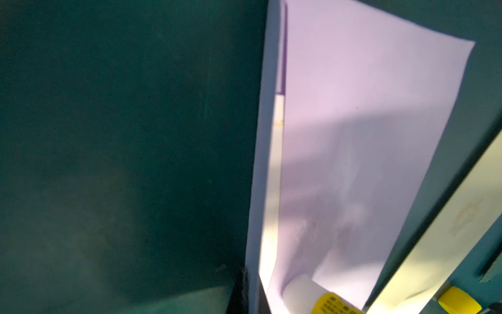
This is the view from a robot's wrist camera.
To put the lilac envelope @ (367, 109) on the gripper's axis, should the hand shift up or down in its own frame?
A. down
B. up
B. up
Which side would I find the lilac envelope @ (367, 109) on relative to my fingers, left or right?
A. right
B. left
A. right
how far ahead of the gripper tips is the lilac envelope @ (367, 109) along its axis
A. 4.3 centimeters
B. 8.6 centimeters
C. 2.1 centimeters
C. 2.1 centimeters
